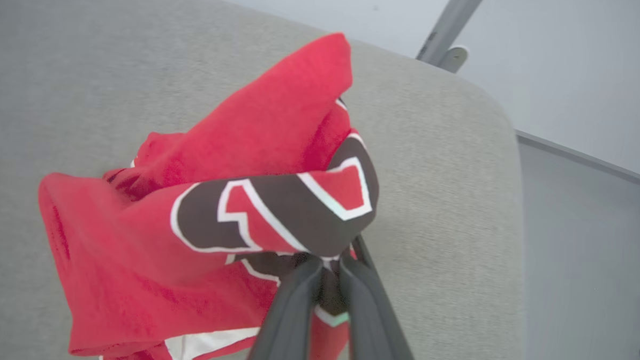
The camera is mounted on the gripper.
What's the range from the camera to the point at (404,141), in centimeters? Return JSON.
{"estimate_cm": 29.7}

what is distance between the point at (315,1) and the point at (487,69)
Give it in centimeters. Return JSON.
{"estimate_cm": 39.8}

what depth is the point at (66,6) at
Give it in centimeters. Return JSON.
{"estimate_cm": 28.7}

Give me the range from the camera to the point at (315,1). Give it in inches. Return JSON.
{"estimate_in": 17.0}

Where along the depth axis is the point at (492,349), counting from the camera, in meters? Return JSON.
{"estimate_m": 0.234}

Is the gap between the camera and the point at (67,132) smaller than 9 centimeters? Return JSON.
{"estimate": false}

